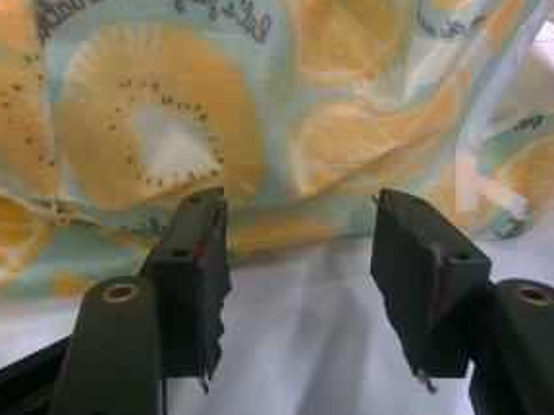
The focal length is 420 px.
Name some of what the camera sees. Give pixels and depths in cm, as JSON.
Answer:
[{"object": "lemon-print bag", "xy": [145, 124], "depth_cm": 8.9}]

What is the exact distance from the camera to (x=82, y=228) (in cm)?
11.5

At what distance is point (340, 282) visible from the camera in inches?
5.17

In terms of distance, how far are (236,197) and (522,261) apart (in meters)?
0.105

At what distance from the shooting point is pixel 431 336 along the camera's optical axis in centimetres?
7.3

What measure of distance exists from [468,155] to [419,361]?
0.223ft

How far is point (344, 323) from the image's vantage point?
123 mm

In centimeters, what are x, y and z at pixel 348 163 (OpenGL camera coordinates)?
(1.7, 1.0, -9.8)

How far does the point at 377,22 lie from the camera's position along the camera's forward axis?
0.103 m

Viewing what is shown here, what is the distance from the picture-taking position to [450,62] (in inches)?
4.21

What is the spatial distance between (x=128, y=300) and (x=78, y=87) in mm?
44

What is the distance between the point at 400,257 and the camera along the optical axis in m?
0.083

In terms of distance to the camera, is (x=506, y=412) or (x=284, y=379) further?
(x=284, y=379)

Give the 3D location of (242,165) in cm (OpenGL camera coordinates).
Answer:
(-0.8, 1.0, -9.5)

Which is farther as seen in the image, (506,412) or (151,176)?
(151,176)

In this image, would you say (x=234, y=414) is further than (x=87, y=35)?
Yes

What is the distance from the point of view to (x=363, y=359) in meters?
0.117

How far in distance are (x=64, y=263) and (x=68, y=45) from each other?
0.058 m
